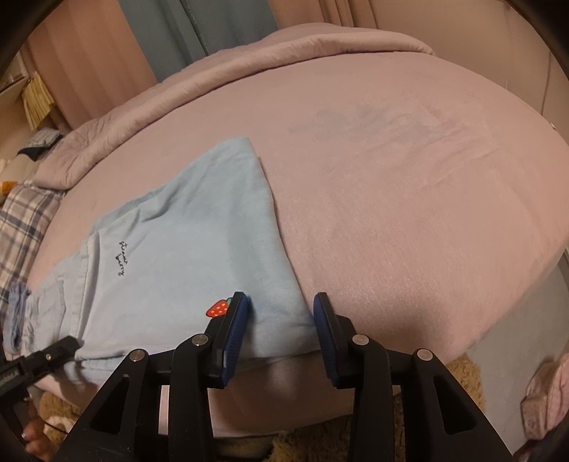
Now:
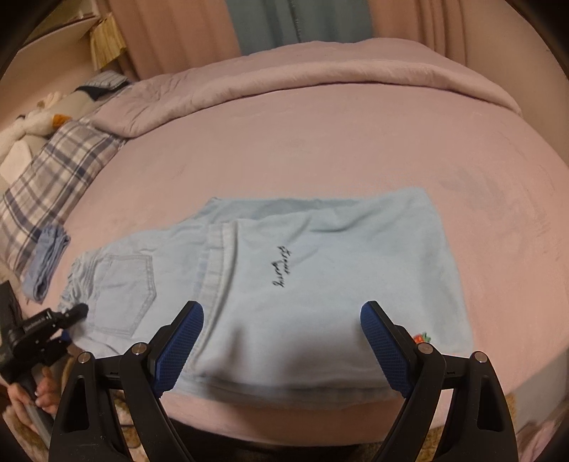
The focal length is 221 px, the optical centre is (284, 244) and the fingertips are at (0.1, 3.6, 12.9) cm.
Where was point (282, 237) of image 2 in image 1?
[122, 234]
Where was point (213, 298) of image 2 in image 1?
[81, 296]
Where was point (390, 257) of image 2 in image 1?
[199, 222]
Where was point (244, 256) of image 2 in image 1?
[103, 258]
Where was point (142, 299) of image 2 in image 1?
[58, 314]
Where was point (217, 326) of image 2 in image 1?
[88, 319]
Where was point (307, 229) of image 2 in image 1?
[139, 221]
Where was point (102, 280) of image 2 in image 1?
[41, 311]
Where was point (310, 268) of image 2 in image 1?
[139, 253]
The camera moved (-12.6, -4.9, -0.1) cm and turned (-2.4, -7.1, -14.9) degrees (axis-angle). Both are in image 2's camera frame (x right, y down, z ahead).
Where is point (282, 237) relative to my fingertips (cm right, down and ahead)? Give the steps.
In image 1: (122, 234)
Lens distortion: too large to triangulate
Depth by eye ≈ 19.0 cm
Right of the camera = (x - centre x) × depth / focal length = (282 - 284) × 19.0 / 221 = -0.2 cm
Down from the camera = (y - centre y) × depth / focal length = (237 - 244) × 19.0 / 221 = -0.6 cm
From the fingertips = (right, down, depth) - fingertips = (-0.2, -0.6, 19.0) - (0.1, 3.6, 12.9) = (-0.3, -4.2, 6.1) cm
Between the fingers? no
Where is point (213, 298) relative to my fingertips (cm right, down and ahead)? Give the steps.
In image 1: (81, 296)
Lens distortion: too large to triangulate
Depth by eye ≈ 16.8 cm
Right of the camera ≈ -5.7 cm
Down from the camera ≈ 4.3 cm
From the fingertips = (right, down, depth) - fingertips = (-5.7, 4.3, 16.8) - (0.1, 3.6, 12.9) = (-5.8, 0.7, 3.9) cm
Between the fingers? no
